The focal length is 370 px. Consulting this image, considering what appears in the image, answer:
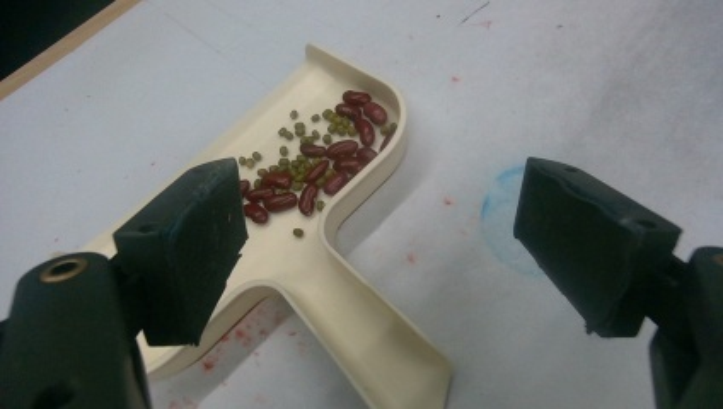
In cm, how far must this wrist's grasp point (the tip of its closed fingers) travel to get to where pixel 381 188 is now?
6.3

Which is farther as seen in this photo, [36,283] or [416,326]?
[416,326]

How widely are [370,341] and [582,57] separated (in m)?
0.16

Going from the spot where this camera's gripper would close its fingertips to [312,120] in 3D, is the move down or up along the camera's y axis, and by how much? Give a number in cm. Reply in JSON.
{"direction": "up", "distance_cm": 4.1}

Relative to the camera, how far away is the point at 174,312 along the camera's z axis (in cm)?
7.2

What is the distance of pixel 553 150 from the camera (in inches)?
6.15

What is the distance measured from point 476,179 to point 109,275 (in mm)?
135

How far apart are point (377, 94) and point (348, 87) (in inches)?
0.95

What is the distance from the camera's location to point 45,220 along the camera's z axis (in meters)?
0.22

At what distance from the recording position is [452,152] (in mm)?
169

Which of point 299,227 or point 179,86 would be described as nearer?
point 299,227

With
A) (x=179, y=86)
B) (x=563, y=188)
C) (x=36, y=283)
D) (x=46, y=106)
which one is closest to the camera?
(x=36, y=283)

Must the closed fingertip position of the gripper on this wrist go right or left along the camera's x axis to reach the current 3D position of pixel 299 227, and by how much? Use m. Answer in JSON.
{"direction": "left", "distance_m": 0.033}

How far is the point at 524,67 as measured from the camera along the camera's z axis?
0.18 meters

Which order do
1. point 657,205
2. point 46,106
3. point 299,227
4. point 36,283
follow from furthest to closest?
1. point 46,106
2. point 299,227
3. point 657,205
4. point 36,283

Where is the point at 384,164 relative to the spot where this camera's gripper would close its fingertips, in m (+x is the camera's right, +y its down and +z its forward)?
(0.005, -0.013, 0.053)

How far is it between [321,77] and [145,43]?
180mm

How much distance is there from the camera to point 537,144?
16.0cm

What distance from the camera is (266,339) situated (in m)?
0.15

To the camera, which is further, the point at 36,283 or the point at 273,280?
the point at 273,280

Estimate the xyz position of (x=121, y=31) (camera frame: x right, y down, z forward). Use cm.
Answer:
(-20.9, -15.1, 32.0)

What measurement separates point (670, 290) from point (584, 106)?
0.400 feet

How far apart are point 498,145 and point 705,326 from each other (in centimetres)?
11.8

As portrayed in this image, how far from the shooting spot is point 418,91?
0.19 meters

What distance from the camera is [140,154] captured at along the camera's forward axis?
0.23 metres

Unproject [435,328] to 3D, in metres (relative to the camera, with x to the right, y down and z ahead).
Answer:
(0.027, 0.045, 0.134)

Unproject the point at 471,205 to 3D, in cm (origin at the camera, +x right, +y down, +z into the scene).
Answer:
(4.6, 0.0, 15.4)
